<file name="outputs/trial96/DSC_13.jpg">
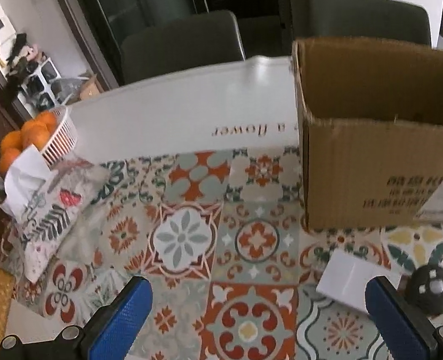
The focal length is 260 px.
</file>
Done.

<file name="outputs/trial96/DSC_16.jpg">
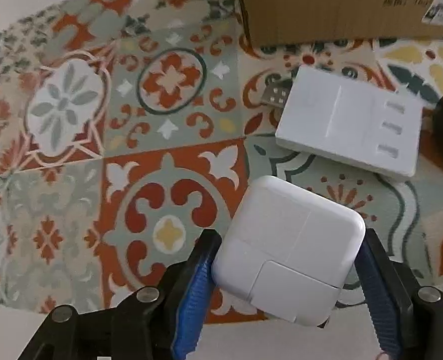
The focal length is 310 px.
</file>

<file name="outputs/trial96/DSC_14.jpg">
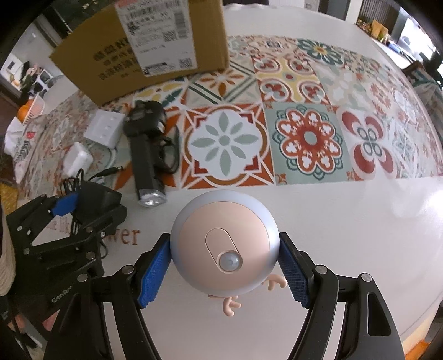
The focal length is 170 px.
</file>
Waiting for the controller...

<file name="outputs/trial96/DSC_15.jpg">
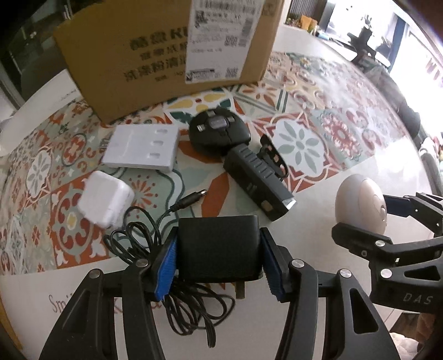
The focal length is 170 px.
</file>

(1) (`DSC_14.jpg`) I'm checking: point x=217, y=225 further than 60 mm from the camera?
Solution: yes
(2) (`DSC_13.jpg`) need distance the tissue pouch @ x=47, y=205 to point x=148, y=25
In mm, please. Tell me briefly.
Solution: 1509 mm
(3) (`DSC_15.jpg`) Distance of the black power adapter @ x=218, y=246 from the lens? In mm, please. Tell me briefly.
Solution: About 99 mm from the camera.
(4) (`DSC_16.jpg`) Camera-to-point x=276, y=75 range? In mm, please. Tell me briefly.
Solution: I'd estimate 184 mm.
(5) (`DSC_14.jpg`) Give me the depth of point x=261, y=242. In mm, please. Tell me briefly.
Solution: Somewhere near 93 mm.
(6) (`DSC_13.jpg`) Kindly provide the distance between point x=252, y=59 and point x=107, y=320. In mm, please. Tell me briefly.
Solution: Looks like 586 mm.
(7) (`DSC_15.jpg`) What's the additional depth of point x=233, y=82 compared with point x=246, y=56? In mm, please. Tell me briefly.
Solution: 40 mm farther.
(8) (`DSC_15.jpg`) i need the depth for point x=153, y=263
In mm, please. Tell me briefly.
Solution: Roughly 75 mm from the viewpoint.
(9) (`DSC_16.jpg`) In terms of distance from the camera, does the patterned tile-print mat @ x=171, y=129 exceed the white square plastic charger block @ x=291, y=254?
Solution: yes
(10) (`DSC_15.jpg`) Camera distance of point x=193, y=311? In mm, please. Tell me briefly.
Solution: Looks like 110 mm.
